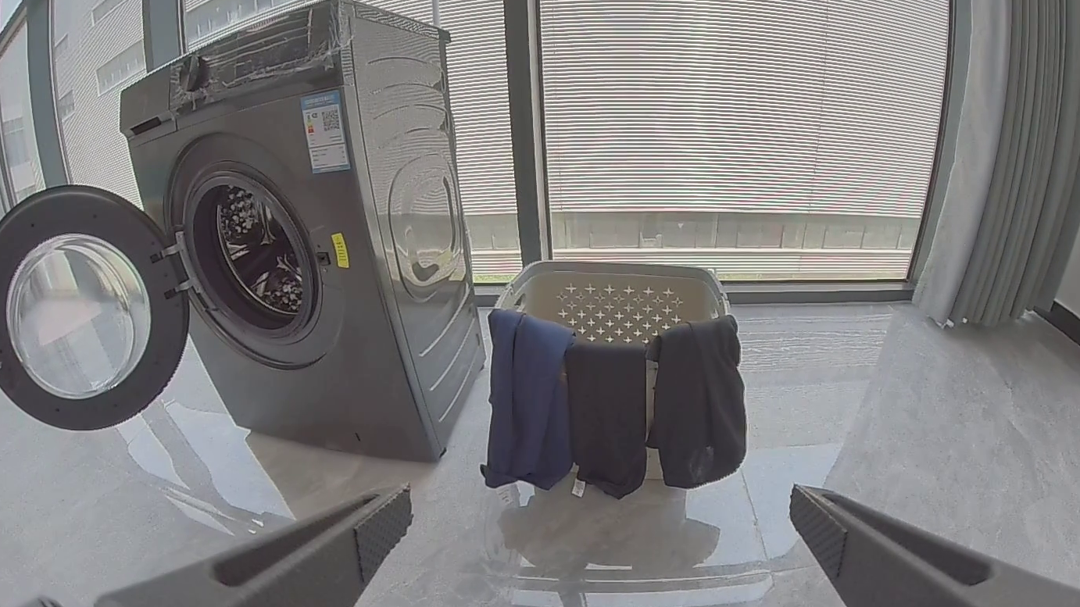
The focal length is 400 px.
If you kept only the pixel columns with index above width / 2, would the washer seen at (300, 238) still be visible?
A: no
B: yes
A
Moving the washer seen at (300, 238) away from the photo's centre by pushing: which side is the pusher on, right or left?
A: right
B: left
A
